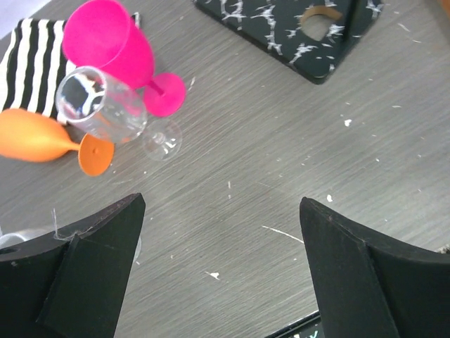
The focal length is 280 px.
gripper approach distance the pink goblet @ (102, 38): 0.247 metres.
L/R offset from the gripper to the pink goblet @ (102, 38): 0.146 metres to the left.
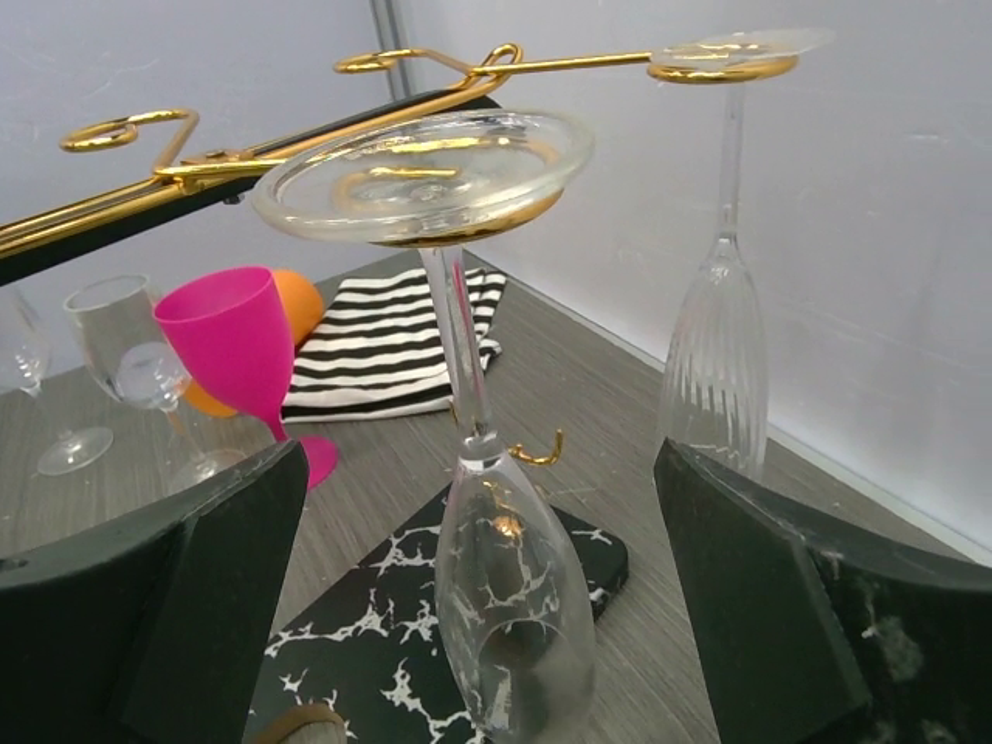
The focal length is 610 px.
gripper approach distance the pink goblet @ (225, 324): 0.201 metres.
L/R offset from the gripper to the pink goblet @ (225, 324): 0.170 metres to the left.
